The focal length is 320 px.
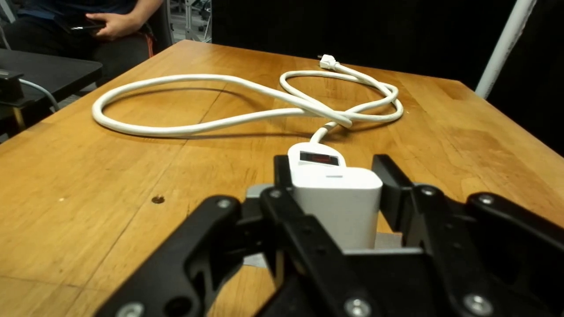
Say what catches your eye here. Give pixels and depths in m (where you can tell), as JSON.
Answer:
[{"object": "counter", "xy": [131, 229], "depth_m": 0.213}, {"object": "dark switch window", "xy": [319, 158]}]

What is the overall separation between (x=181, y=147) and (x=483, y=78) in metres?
0.73

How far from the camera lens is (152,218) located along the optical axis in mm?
224

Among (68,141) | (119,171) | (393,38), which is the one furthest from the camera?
(393,38)

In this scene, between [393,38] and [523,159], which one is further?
[393,38]

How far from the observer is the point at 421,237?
0.10 metres

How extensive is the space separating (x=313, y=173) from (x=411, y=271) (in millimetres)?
73

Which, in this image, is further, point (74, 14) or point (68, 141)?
point (74, 14)

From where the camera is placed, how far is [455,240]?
90 mm

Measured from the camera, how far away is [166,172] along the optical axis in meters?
0.27

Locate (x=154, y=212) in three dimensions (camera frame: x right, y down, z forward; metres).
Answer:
(-0.091, 0.037, 0.228)

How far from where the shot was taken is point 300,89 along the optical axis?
504mm

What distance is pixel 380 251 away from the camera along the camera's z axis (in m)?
0.10

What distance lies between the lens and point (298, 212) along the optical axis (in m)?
0.10

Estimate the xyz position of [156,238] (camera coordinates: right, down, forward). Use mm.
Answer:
(-82, 51, 209)

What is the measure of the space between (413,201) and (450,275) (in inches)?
2.16

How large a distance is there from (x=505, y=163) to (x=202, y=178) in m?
0.34

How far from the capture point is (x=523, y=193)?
32.5cm
